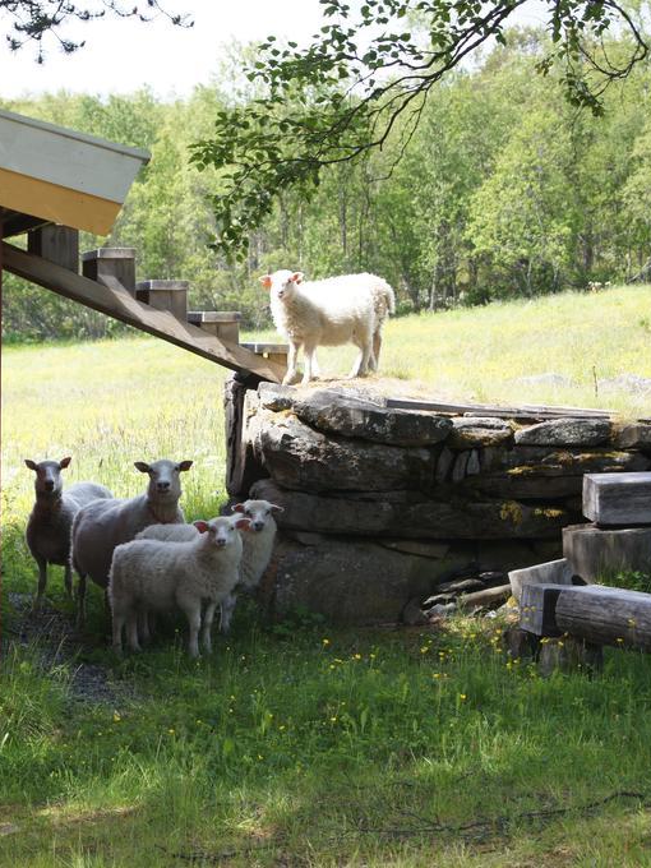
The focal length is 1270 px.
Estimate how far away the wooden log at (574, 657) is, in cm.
743.4
